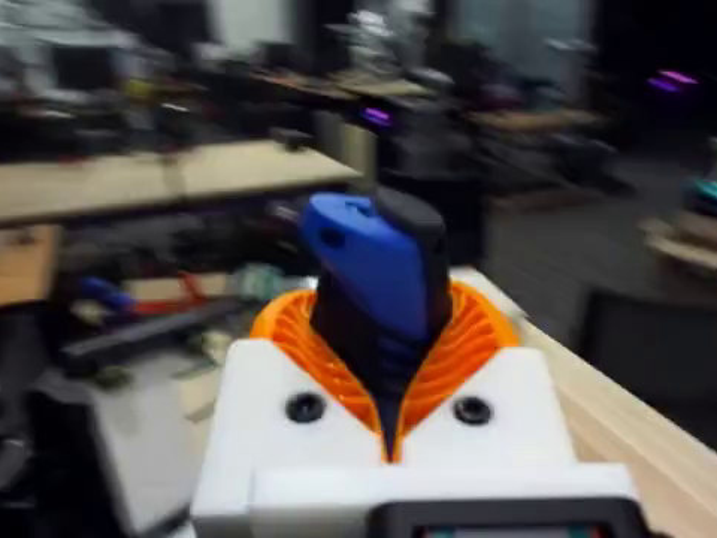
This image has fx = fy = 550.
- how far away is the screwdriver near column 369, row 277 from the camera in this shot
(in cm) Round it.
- About 15 centimeters.
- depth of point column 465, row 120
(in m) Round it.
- Roughly 3.97 meters from the viewpoint.
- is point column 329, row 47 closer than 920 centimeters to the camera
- Yes.
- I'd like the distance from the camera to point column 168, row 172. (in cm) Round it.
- Point column 168, row 172 sits about 224 centimeters away.
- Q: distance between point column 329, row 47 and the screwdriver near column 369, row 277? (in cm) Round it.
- Just about 547 centimeters.
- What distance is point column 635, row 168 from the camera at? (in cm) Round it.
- Looks like 474 centimeters.
